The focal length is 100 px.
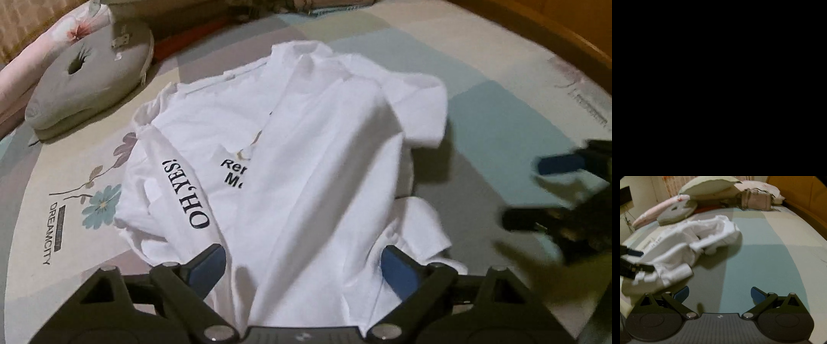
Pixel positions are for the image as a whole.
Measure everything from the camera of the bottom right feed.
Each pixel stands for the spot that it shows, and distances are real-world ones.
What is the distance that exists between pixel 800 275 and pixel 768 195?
1.788 ft

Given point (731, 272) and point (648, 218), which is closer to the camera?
point (731, 272)

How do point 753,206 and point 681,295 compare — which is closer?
point 681,295

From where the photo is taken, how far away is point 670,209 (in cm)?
60.5

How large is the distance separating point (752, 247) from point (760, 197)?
46.5cm

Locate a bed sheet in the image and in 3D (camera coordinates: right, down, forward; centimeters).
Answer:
(762, 256), at (10.4, -1.9, 22.1)

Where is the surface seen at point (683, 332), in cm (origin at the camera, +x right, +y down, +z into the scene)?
(-1.8, 3.5, 3.6)

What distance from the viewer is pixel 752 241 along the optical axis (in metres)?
0.271

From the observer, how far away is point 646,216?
811mm

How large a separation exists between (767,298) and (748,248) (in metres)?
0.191

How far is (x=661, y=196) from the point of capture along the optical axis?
182.3 cm

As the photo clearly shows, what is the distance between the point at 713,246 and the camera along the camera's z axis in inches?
8.89

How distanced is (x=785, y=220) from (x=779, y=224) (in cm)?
8.6

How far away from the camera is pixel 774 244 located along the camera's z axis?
247mm

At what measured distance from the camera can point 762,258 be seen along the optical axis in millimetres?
215

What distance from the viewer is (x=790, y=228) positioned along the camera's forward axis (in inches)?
12.16

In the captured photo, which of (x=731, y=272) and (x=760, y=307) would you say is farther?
(x=731, y=272)

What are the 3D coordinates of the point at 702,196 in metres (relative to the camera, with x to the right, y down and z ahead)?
(-0.140, -0.537, 0.620)
